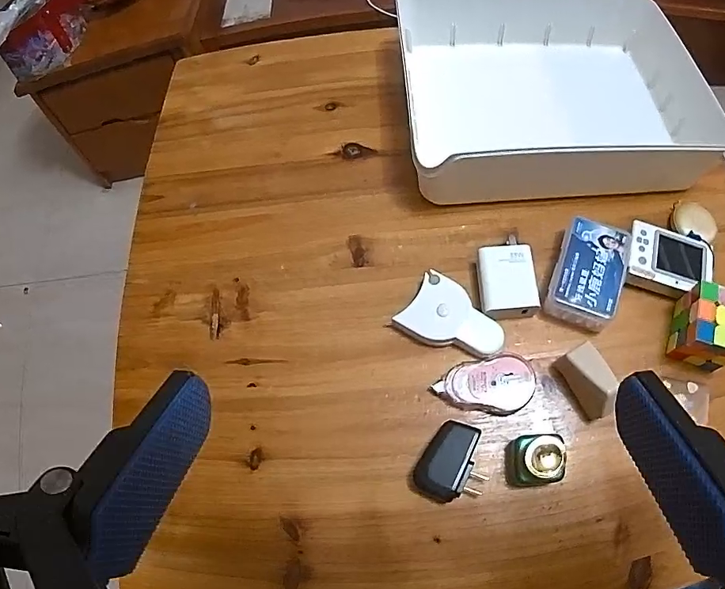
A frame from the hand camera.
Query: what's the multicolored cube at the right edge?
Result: Rubik's-style puzzle cube
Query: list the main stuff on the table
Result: white bin, chargers, correction tape, puzzle cube, small plastic case, small screen device, green item with gold top, beige block
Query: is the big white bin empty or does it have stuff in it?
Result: The part of the bin in view looks empty.
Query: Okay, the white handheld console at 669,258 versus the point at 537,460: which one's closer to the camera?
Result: point at 537,460
